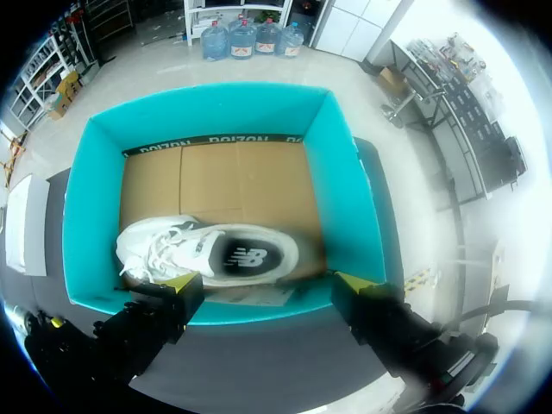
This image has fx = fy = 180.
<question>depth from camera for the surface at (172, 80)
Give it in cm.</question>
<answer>It's about 129.8 centimeters away.</answer>
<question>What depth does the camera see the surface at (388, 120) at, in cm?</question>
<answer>Depth: 160.8 centimeters.</answer>
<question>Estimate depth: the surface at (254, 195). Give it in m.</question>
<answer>Depth: 0.326 meters.</answer>
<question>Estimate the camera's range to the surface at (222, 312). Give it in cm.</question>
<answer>It's roughly 15.7 centimeters from the lens.</answer>
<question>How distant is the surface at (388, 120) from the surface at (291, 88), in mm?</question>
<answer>2112 millimeters or so.</answer>
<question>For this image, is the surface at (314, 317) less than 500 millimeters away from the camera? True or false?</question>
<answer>True</answer>
